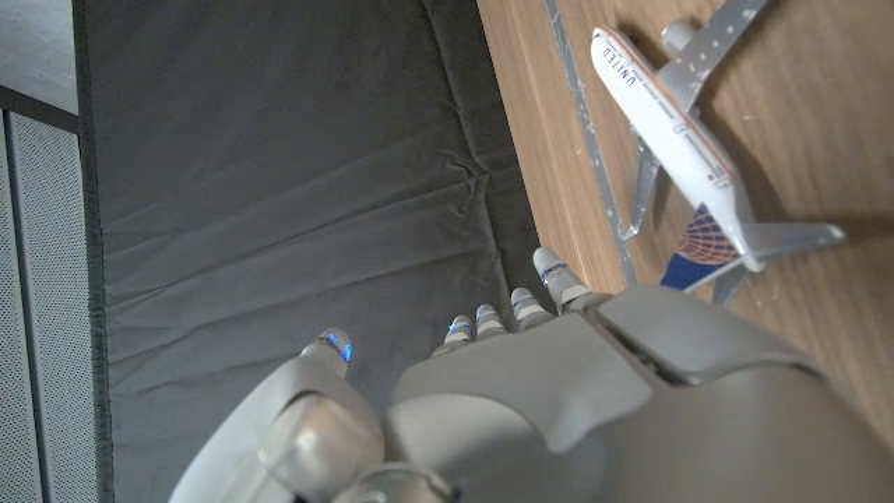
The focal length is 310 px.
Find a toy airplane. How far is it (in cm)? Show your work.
Pixel: (728, 245)
Opposite edges: (666, 28), (746, 272)
Apparent size = sqrt((746 - 666)**2 + (272 - 28)**2) = 257 px
True size ~ 9.4 cm
Depth = focal length * true size / apparent size = 310 * 9.4 / 257 = 11.3 cm
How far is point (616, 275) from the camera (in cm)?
24.7
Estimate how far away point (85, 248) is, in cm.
62.5
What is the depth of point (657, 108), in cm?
13.0
